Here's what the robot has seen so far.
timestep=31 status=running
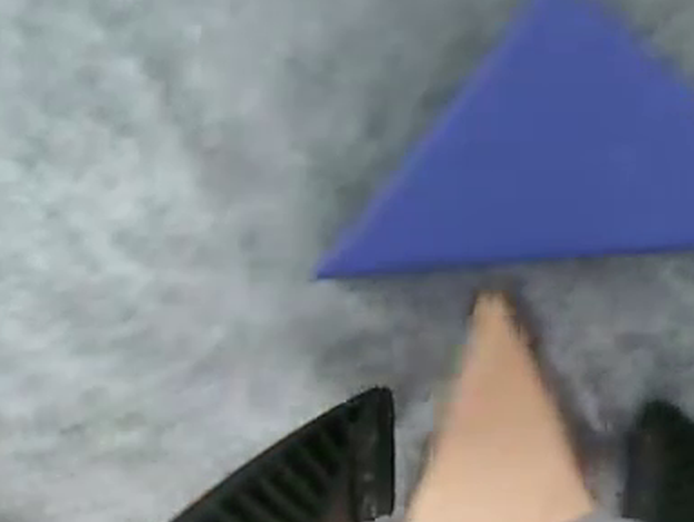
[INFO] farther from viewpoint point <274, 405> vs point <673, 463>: point <274, 405>
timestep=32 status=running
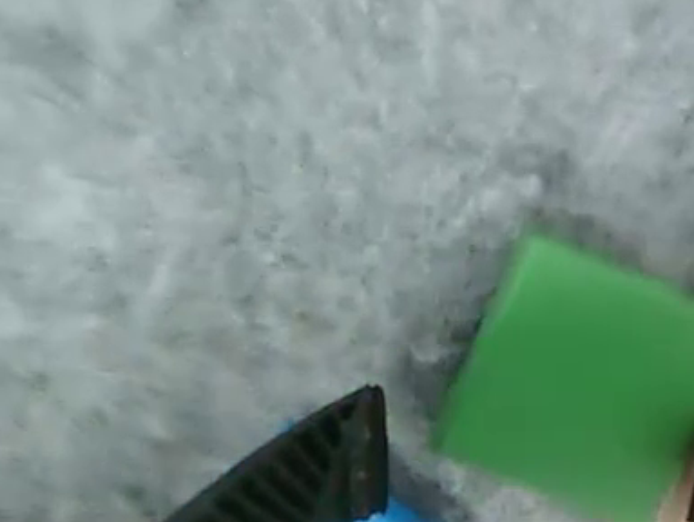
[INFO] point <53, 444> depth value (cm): 14
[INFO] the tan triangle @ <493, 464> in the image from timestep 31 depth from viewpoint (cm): 11
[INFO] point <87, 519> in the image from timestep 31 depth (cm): 14
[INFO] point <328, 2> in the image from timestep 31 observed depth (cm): 11
